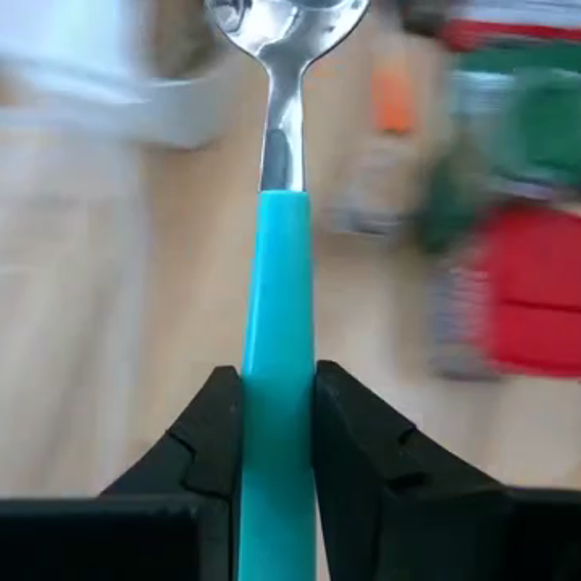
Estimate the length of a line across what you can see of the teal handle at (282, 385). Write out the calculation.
Actual span ≈ 1.2 cm
Opposite edges: (244, 385), (310, 386)
Apparent span = √((310 − 244)² + (386 − 385)²) = 66 px
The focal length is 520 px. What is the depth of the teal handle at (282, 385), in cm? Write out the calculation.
Distance = focal length × actual span ÷ apparent span = 520 × 1.2 ÷ 66 = 9.5 cm
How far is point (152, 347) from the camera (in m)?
0.29
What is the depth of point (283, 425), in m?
0.09
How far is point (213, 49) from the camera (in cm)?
26.7
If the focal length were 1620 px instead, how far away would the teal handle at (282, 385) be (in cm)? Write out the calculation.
Distance = focal length × actual span ÷ apparent span = 1620 × 1.2 ÷ 66 = 29.5 cm
